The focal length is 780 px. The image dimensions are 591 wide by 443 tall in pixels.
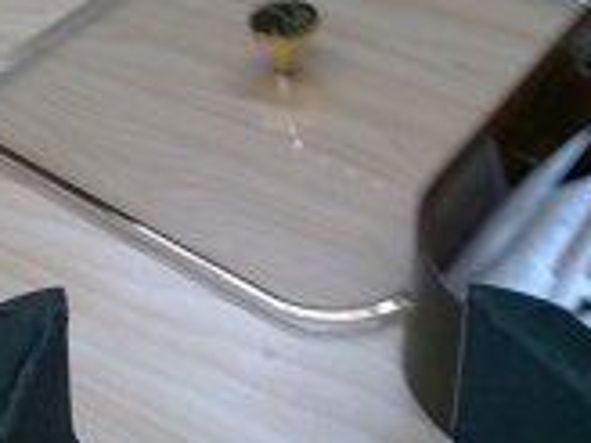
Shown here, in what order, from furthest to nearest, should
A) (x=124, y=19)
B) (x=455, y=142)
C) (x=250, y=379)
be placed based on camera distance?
(x=124, y=19), (x=455, y=142), (x=250, y=379)

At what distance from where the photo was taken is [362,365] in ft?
0.877

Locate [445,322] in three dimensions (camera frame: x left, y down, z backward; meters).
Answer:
(-0.040, 0.028, -0.218)

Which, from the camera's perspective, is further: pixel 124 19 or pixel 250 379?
pixel 124 19

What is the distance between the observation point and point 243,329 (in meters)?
0.279

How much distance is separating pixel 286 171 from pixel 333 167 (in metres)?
0.020

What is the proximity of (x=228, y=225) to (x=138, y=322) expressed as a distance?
0.058m

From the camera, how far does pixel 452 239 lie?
0.251 metres

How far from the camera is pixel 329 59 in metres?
0.393

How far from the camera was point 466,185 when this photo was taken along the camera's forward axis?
0.252 m

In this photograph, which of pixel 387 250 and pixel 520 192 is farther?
pixel 387 250

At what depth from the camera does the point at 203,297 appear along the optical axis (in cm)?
29.0

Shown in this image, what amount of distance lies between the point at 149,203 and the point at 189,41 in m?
0.119

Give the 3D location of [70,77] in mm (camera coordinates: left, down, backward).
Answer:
(114, -73, -391)

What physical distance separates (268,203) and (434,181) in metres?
0.101

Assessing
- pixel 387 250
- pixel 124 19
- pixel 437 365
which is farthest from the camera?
pixel 124 19

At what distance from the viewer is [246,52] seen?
1.310 ft

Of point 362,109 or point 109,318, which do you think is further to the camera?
point 362,109

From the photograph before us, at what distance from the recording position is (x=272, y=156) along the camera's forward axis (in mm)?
344

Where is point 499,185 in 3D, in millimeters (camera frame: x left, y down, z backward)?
(-65, -11, -267)

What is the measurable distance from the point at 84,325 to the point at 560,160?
17.4cm

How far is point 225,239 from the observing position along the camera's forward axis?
0.310m

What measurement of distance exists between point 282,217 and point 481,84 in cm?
12.1
